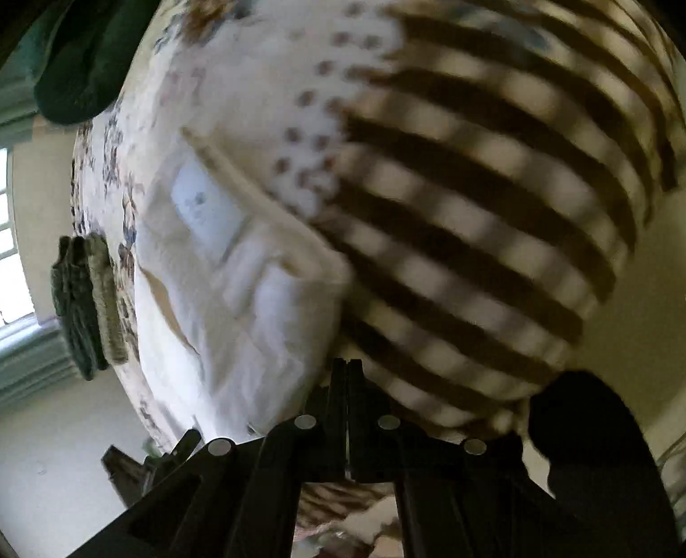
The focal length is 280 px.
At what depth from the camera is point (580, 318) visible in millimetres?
75

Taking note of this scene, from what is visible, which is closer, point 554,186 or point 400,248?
point 554,186

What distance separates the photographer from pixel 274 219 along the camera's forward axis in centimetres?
13.0

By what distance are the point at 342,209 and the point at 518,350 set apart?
0.095 meters

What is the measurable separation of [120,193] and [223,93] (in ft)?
1.151

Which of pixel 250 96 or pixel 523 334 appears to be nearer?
pixel 523 334

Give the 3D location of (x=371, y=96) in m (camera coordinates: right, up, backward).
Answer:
(0.012, 0.078, -0.098)

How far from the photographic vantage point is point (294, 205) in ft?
0.438

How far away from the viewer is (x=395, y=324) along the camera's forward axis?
11.7cm

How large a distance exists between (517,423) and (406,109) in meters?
0.145

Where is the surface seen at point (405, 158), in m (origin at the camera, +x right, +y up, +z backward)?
(0.024, 0.047, -0.098)

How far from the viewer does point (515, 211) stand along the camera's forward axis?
0.081 meters

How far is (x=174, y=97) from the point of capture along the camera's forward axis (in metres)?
0.193

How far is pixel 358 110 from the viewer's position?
0.340ft

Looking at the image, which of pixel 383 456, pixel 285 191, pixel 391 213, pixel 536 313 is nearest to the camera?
pixel 383 456

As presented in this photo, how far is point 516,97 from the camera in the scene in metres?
0.069

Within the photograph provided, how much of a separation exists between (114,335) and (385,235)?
0.755 meters
